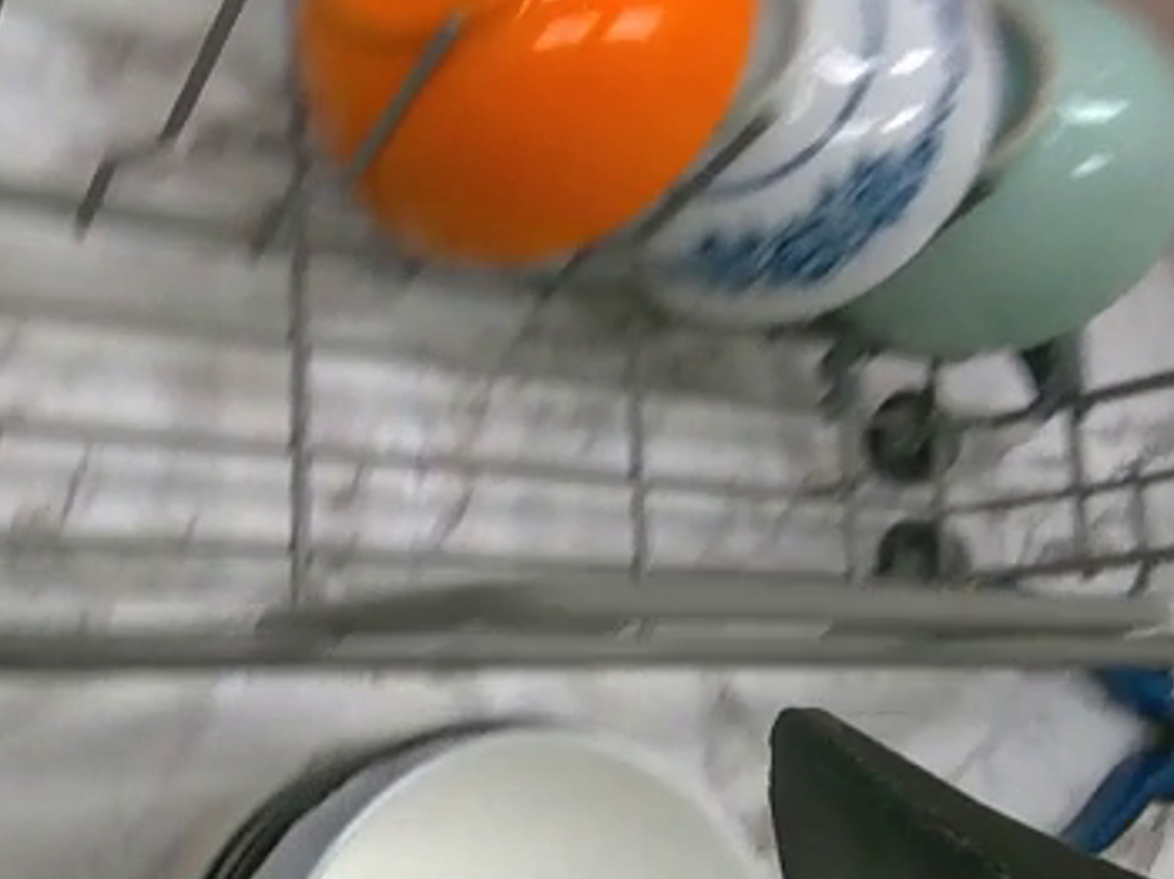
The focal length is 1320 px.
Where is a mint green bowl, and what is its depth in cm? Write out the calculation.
Location: (1078, 206)
Edges: (971, 353), (1126, 15)
Size in pixels = sqrt((1126 - 971)^2 + (353 - 15)^2) = 372 px
True size: about 10.3 cm
Distance from the camera = focal length * true size / size in pixels = 1320 * 10.3 / 372 = 36.5 cm
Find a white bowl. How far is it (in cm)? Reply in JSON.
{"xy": [877, 72], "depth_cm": 32.2}
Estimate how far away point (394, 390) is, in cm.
39.1
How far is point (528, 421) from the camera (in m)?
0.414
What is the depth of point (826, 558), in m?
0.470
